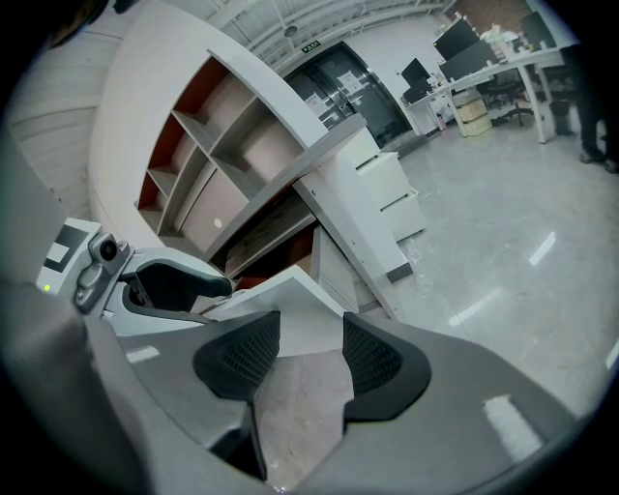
1. Estimate depth: the point at x=343, y=174. In meters, please.
0.506
2. Depth to the white drawer cabinet seen at x=387, y=203, please. In meters, please. Write 'can't see it' for anything that's not in the picture.
0.788
